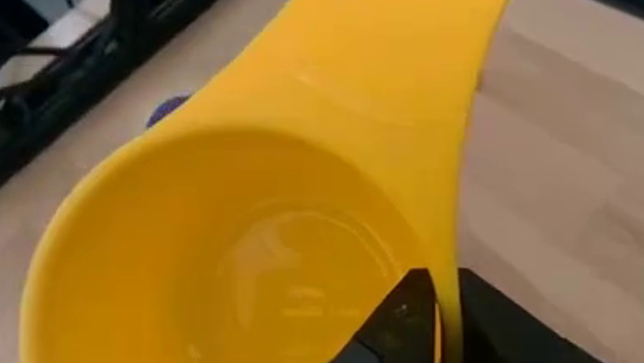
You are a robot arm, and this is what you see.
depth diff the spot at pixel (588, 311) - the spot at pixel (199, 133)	12.9 cm
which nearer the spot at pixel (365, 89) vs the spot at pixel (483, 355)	the spot at pixel (483, 355)
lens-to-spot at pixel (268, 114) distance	9.6 cm
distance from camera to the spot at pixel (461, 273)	9.9 cm
